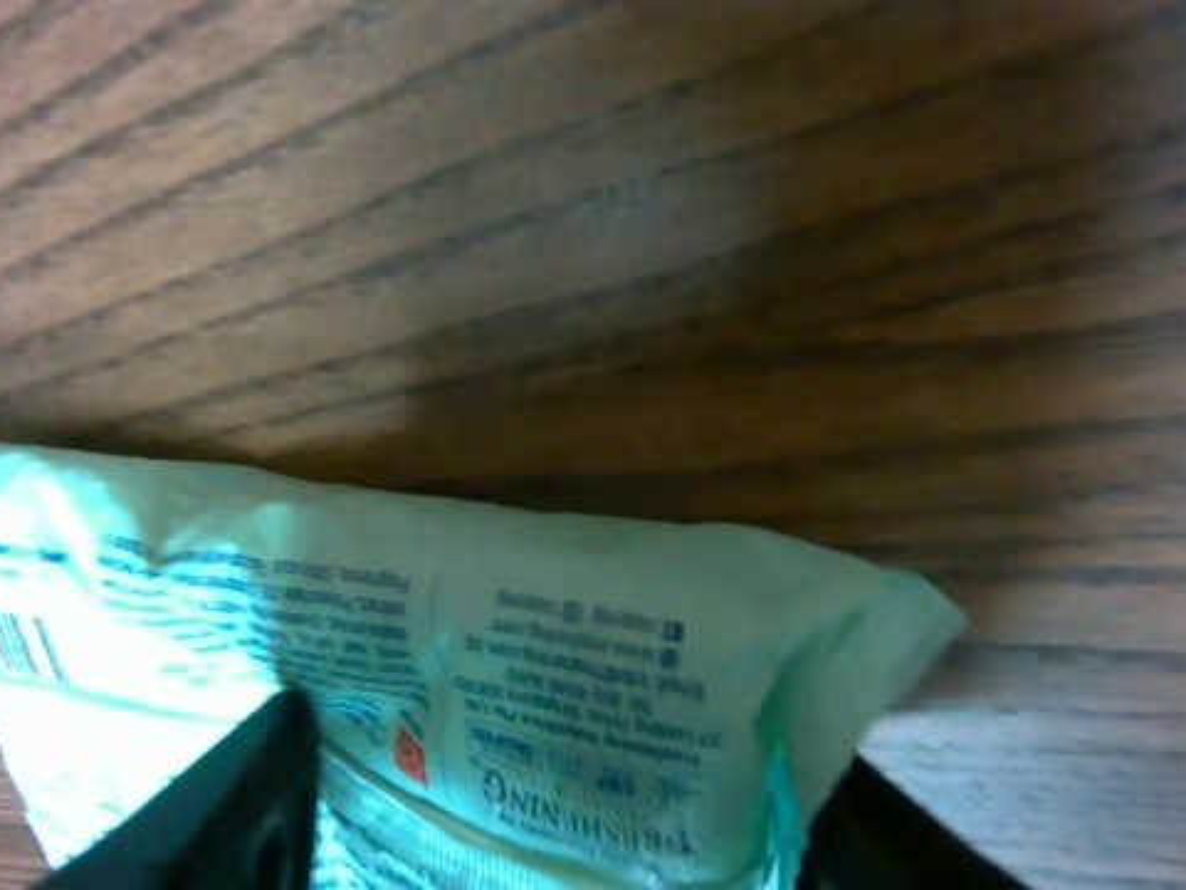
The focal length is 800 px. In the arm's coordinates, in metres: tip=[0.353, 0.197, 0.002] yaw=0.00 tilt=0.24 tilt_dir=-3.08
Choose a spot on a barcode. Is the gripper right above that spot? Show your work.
Barcode: at (6, 631)
Spot straight below the gripper: (553, 735)
Gap right in the image: about -0.079 m
Gap up in the image: about 0.000 m
Image right, in the arm's axes = (cos(yaw), sin(yaw)) = (cos(0.00), sin(0.00)) = (1.000, 0.000)
Image up, in the arm's axes = (-sin(yaw), cos(yaw)) = (0.000, 1.000)
Move = gap right * image right + gap up * image up = -0.079 * (1.000, 0.000) + 0.000 * (0.000, 1.000) = (-0.079, 0.000) m
Target = tip + move = (0.353, 0.197) + (-0.079, 0.000) = (0.274, 0.197) m
Length of the move = sqrt((-0.079)^2 + 0.000^2) = 0.079 m
Lined up (within 0.02 m)? 0.079 >= 0.02, so no
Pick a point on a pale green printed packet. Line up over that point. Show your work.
Pale green printed packet: at (599, 688)
Spot straight below the gripper: (553, 735)
Gap right in the image: about 0.007 m
Gap up in the image: about 0.019 m
Image right, in the arm's axes = (cos(yaw), sin(yaw)) = (cos(0.00), sin(0.00)) = (1.000, 0.000)
Image up, in the arm's axes = (-sin(yaw), cos(yaw)) = (0.000, 1.000)
Move = gap right * image right + gap up * image up = 0.007 * (1.000, 0.000) + 0.019 * (0.000, 1.000) = (0.007, 0.019) m
Target = tip + move = (0.353, 0.197) + (0.007, 0.019) = (0.360, 0.216) m
Length of the move = sqrt(0.007^2 + 0.019^2) = 0.02025 m
Lined up to begin with (within 0.02 m)? 0.02025 >= 0.02, so no
